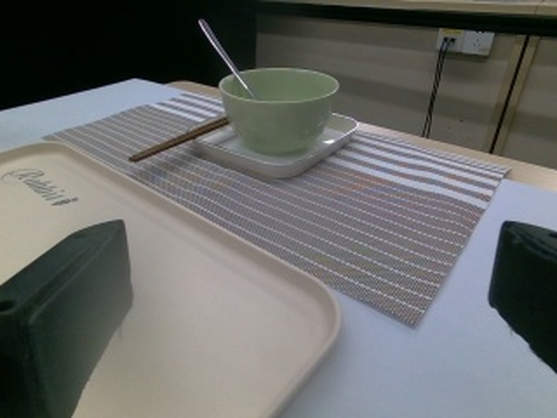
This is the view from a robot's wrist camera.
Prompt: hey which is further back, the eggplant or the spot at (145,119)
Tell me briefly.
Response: I can't find the eggplant in this picture.

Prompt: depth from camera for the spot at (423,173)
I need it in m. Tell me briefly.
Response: 0.361 m, roughly.

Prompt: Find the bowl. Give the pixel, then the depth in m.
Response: (281,108), 0.332 m

